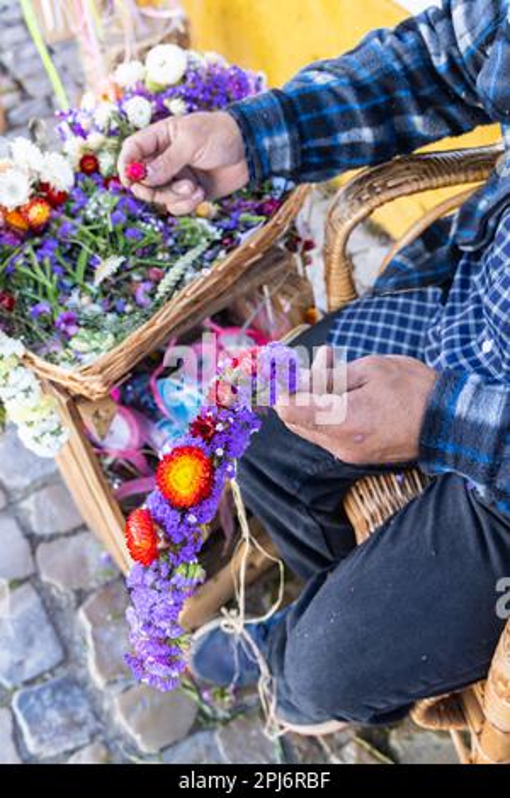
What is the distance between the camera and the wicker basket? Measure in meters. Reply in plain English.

It's about 1.29 meters away.

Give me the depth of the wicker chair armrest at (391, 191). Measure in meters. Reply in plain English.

It's about 1.32 meters away.

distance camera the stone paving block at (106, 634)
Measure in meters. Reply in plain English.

The depth is 1.59 meters.

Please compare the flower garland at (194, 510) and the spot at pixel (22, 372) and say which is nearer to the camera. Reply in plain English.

The flower garland at (194, 510) is in front.

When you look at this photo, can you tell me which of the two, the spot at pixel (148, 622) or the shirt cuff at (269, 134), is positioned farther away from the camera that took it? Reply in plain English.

The shirt cuff at (269, 134) is farther.

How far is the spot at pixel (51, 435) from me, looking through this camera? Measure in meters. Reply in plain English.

I'd say 1.33 meters.

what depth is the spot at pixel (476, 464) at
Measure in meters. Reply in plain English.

The camera is 1.11 meters from the spot at pixel (476, 464).

